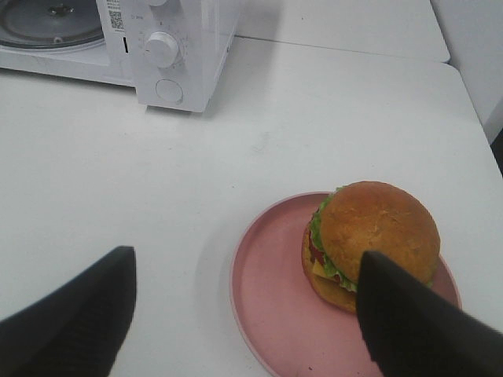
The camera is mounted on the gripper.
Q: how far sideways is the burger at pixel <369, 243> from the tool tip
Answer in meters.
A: Right: 0.089m.
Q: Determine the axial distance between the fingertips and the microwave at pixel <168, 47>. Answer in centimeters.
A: 36.9cm.
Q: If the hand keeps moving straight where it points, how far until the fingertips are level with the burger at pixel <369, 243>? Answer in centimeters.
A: 14.8cm.
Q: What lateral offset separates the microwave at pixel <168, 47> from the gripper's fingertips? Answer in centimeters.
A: Left: 8.6cm.
